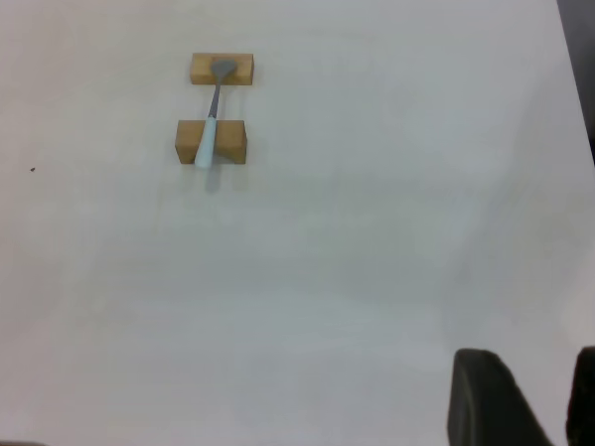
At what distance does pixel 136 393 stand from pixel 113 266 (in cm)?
11.2

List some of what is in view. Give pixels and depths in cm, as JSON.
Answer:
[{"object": "spoon", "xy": [211, 131], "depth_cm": 54.3}]

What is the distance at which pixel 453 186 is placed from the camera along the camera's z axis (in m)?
0.553

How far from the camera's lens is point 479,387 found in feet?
0.345

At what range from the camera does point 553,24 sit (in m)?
0.653

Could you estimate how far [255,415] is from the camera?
454mm

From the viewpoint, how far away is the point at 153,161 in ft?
1.865

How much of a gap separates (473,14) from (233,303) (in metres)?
0.413

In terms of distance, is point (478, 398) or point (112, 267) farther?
point (112, 267)

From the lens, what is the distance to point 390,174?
0.560 metres

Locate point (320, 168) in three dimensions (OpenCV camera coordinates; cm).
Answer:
(2.1, -5.1, 56.4)

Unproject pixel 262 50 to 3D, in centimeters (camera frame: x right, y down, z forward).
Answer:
(-3.7, -18.2, 63.7)

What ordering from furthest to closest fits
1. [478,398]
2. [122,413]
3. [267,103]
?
[267,103]
[122,413]
[478,398]

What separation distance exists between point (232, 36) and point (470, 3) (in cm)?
26.2

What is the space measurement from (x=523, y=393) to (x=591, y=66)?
0.607 m

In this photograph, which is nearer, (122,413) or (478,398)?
(478,398)

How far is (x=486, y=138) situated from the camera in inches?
22.83

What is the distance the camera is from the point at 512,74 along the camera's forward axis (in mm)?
619
